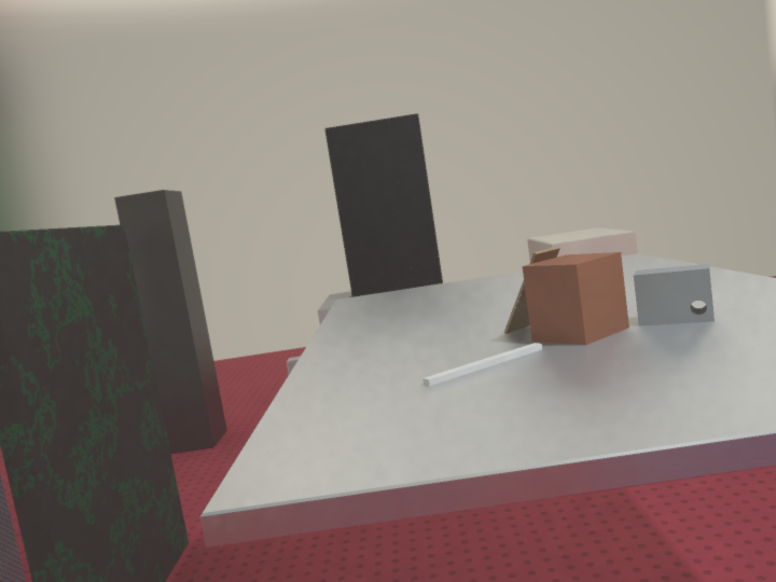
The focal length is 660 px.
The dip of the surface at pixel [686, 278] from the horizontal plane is 90°.
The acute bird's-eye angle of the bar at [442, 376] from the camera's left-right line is 31°.
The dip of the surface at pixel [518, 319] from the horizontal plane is 57°.
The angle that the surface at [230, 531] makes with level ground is 90°.
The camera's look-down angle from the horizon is 7°.
